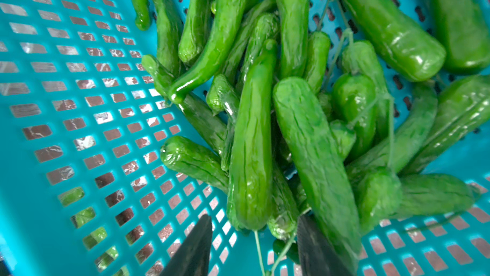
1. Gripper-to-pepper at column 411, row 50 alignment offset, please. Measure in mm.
86 mm to the right / 75 mm up
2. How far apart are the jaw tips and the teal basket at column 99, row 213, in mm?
80 mm
